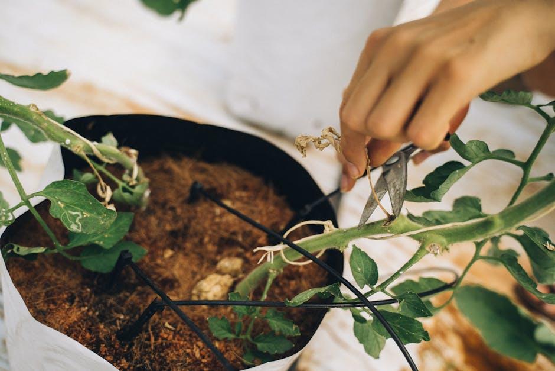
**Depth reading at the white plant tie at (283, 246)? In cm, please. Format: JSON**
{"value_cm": 50.7}

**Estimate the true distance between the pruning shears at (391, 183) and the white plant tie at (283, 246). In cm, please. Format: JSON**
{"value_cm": 8.9}

